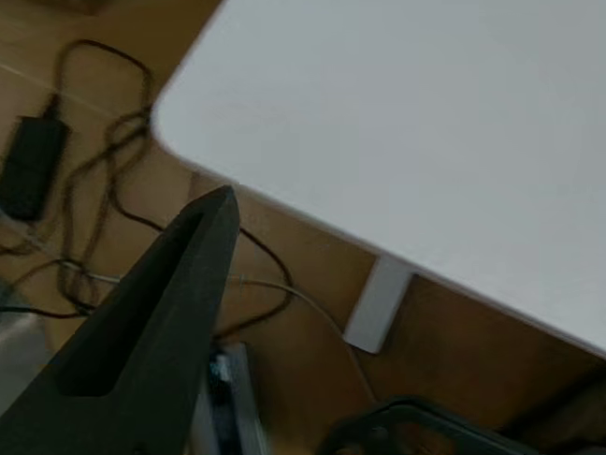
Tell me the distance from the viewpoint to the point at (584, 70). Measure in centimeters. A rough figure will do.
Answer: 37 cm
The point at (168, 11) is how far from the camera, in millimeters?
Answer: 1140 mm
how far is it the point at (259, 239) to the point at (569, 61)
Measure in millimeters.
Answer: 654 mm
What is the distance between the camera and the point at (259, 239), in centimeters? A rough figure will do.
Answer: 97 cm
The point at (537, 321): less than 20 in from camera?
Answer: yes
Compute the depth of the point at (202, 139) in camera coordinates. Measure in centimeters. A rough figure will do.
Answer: 37 cm
